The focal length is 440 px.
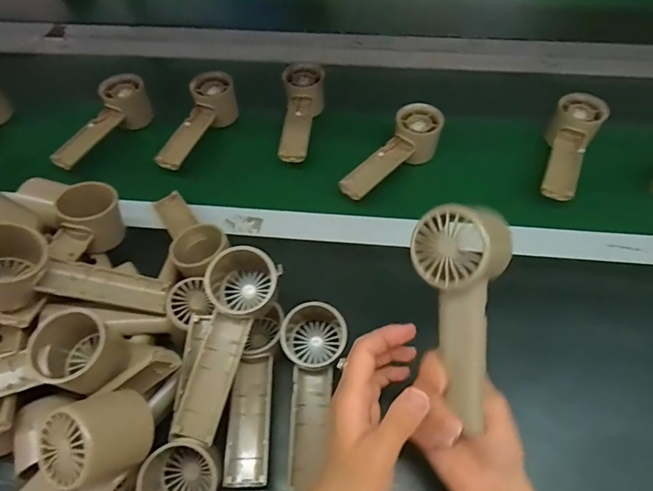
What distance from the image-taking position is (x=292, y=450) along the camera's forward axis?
37.5 centimetres

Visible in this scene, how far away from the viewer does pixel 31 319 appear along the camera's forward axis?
14.39 inches

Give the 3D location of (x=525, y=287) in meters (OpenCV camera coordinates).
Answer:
(0.219, 0.046, 0.479)

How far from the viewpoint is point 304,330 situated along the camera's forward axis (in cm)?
44.3

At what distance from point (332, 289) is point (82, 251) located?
0.279m

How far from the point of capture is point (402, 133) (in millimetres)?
552

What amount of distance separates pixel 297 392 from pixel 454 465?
5.65 inches

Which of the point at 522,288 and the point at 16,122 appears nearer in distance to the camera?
the point at 522,288

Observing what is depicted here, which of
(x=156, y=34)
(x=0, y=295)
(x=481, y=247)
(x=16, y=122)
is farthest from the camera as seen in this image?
(x=156, y=34)

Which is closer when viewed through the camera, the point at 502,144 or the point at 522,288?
the point at 522,288

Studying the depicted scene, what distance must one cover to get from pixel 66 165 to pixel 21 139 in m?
0.153

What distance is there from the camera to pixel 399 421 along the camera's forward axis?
0.269 metres

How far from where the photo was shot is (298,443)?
14.99 inches

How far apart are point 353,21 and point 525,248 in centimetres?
85.5

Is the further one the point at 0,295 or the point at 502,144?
the point at 502,144

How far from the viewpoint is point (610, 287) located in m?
0.472

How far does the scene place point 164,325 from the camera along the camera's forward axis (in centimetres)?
41.3

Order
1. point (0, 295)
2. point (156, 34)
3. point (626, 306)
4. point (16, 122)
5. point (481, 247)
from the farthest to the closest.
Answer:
point (156, 34) > point (16, 122) > point (626, 306) > point (0, 295) > point (481, 247)

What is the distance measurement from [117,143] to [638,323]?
0.769m

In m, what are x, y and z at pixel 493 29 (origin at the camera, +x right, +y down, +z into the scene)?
(0.400, -0.515, 1.044)

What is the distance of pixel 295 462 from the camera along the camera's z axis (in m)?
0.373

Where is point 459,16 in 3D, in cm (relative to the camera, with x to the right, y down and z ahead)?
(32.0, -55.0, 104.7)

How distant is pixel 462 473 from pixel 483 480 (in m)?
0.016
